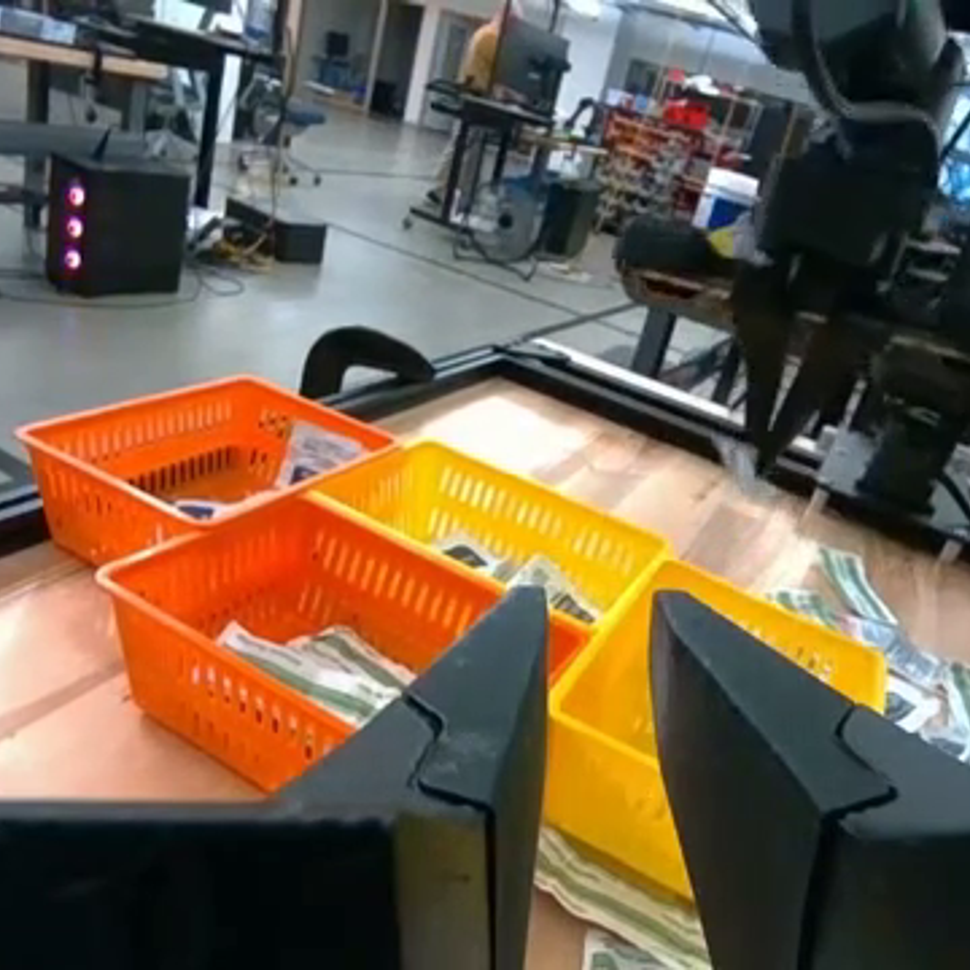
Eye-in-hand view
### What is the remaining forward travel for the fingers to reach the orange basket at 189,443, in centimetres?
35.7 cm.

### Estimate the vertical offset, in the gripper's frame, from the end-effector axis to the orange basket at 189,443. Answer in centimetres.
Down by 8.1 cm.

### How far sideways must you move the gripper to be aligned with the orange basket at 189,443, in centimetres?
Left by 19.3 cm.

